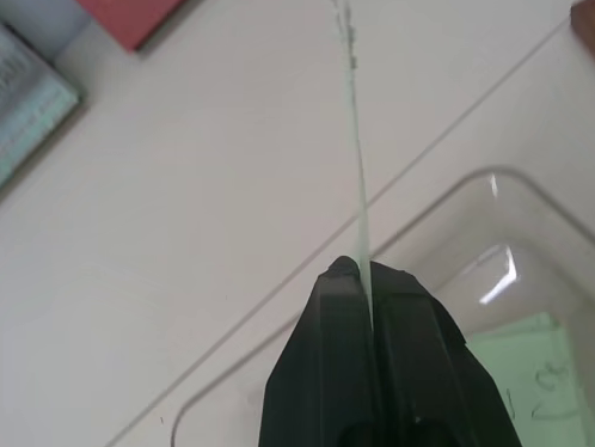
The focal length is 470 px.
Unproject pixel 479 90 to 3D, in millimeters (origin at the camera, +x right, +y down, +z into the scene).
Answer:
(84, -61, 214)

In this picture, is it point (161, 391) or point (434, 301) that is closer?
point (434, 301)

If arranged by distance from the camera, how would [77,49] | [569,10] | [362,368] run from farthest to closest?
[77,49]
[569,10]
[362,368]

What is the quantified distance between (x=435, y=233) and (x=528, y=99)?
71 millimetres

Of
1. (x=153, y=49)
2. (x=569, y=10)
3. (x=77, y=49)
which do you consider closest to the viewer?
(x=569, y=10)

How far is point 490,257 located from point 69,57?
1.428 ft

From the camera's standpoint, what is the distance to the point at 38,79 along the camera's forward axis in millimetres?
380

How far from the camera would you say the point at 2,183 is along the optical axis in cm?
40.2

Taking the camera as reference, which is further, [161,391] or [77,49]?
[77,49]

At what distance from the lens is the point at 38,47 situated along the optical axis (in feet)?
1.501

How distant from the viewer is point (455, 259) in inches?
7.34

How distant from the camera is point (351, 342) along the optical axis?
0.067 meters

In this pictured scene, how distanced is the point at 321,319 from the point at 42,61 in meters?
0.393

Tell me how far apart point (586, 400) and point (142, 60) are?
378 mm

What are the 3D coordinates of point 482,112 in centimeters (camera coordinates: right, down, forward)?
(8.3, -5.0, 20.8)

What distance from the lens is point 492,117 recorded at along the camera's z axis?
20.4 centimetres

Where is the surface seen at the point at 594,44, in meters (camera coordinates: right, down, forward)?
(0.123, -0.074, 0.188)

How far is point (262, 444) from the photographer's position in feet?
0.199

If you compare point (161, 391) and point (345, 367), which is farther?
point (161, 391)

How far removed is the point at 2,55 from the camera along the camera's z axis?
1.216 ft

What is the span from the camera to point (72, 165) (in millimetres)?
378

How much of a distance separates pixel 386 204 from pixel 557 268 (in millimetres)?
77

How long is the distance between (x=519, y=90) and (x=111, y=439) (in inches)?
10.23
